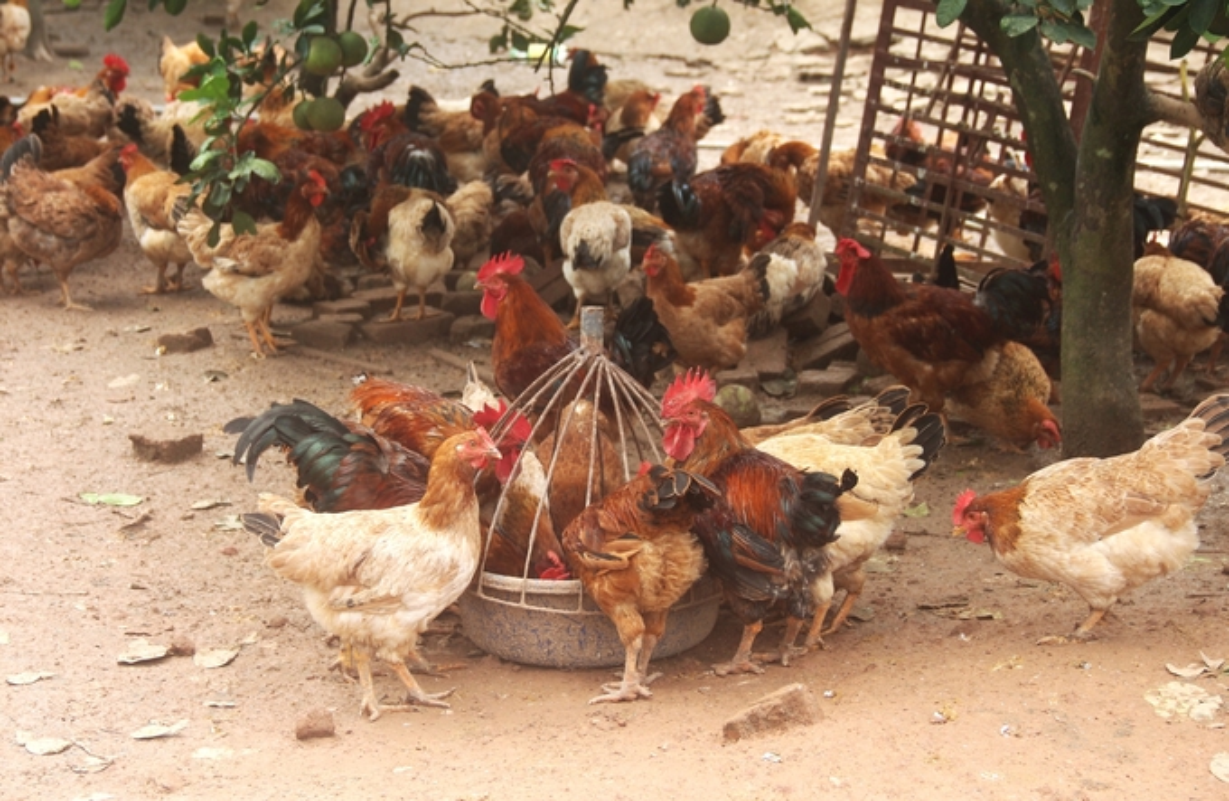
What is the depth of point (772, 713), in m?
4.141
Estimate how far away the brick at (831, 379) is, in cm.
795.3
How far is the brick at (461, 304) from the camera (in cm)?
931.2
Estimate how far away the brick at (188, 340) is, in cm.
842.2
